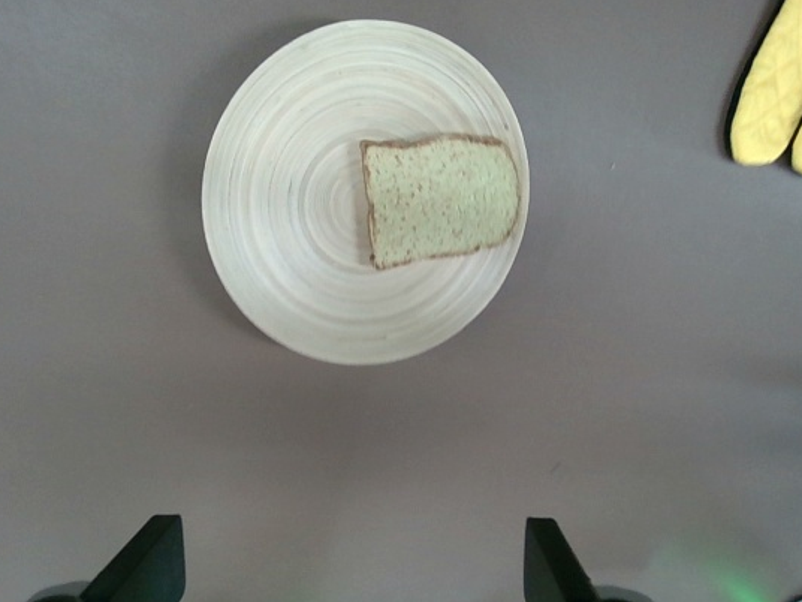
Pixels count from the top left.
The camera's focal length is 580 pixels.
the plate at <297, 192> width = 294 mm
